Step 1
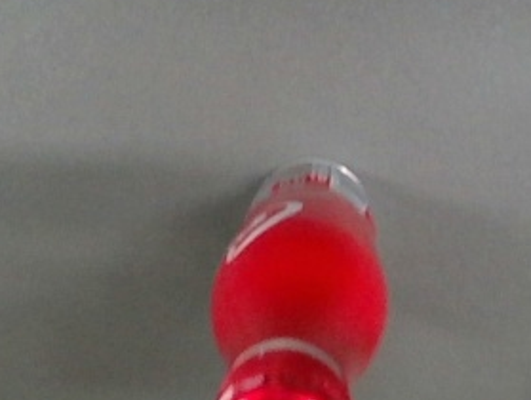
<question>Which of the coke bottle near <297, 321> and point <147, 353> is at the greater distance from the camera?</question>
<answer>point <147, 353></answer>
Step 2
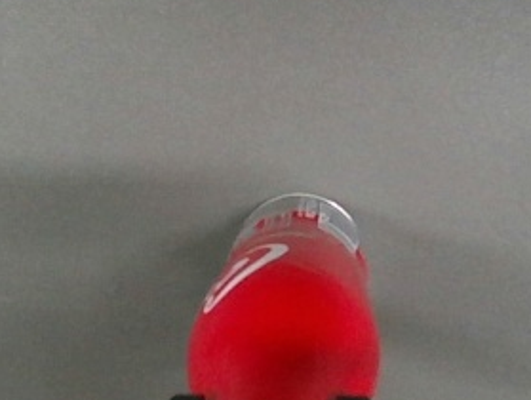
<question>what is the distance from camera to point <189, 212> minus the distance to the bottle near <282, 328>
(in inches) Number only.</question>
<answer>5.1</answer>
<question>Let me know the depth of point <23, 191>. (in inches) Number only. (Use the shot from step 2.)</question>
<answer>11.9</answer>
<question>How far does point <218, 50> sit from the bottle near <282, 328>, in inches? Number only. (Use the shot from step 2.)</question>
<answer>5.8</answer>
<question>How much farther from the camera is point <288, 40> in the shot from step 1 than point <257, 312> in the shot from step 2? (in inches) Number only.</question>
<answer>5.1</answer>
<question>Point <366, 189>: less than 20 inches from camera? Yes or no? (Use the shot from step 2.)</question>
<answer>yes</answer>
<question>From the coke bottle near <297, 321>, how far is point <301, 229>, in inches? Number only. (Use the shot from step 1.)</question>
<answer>1.5</answer>
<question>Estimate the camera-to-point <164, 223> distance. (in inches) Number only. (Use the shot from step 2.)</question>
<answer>11.8</answer>
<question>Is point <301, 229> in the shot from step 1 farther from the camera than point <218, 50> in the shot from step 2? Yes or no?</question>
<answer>no</answer>
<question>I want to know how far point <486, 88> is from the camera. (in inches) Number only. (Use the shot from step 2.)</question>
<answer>10.9</answer>
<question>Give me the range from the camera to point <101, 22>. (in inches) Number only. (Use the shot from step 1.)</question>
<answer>12.0</answer>
